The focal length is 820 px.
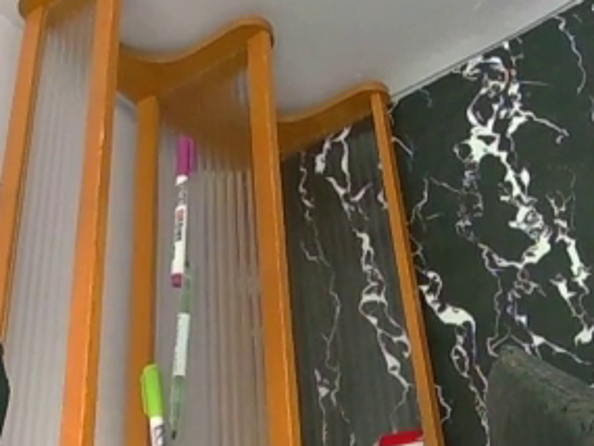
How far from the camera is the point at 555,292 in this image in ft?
2.013

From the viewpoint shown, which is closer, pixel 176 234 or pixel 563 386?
pixel 563 386

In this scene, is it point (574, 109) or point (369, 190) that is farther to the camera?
point (369, 190)

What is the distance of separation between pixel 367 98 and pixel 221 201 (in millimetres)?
202

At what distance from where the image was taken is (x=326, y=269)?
2.420 feet

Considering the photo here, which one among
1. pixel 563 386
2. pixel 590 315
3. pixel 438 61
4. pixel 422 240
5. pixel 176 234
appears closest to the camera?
pixel 563 386

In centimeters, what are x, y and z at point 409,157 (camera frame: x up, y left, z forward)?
(5.8, -10.0, 74.2)

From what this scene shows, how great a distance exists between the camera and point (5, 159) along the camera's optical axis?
1.893 ft

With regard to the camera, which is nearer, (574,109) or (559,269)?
(559,269)

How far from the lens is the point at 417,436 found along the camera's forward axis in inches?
23.67

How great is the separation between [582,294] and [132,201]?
36.6 centimetres

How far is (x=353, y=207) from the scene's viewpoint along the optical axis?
75.1 centimetres

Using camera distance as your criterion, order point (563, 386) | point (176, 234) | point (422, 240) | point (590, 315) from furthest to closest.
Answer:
1. point (422, 240)
2. point (176, 234)
3. point (590, 315)
4. point (563, 386)

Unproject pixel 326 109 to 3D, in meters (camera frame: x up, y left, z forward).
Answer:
(0.108, -0.027, 0.789)

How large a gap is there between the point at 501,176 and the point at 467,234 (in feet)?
0.183

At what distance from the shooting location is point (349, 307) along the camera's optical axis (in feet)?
2.317

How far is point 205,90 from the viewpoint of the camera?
0.725 metres

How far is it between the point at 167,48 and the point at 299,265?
228 millimetres

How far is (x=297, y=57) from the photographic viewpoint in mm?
753

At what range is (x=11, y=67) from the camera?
0.647 m

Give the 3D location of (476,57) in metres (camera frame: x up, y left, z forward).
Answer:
(0.148, -0.160, 0.750)

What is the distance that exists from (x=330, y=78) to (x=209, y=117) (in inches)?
5.36
